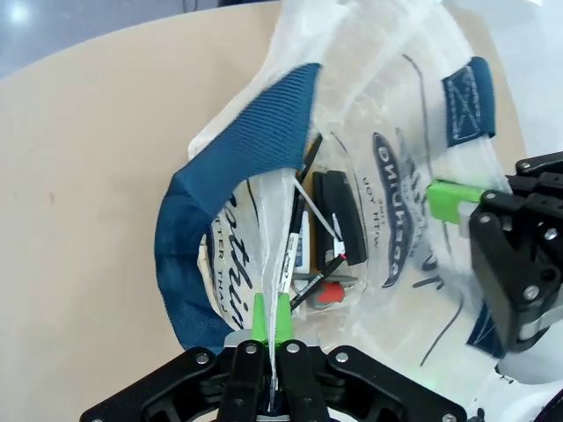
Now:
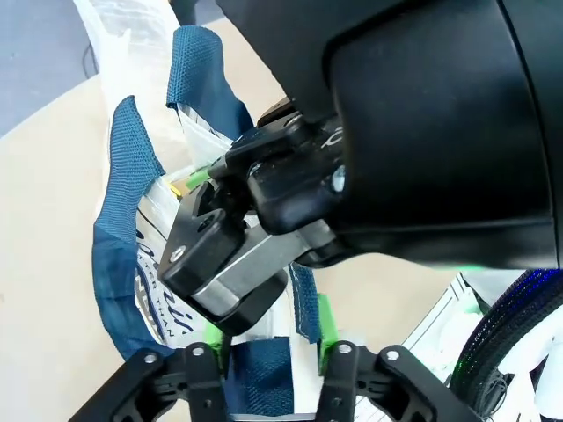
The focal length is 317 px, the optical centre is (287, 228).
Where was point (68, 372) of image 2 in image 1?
[96, 290]
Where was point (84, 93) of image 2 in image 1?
[205, 17]
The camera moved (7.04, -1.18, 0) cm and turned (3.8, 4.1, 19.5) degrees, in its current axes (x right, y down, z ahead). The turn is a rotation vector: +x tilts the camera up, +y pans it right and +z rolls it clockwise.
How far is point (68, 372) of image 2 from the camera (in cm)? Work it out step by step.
Same point in image 1: (96, 290)
Lens distortion: too large to triangulate
Estimated depth ≈ 31.4 cm
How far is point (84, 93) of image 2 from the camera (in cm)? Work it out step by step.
Same point in image 1: (205, 17)
Lens distortion: too large to triangulate
Estimated depth ≈ 36.4 cm
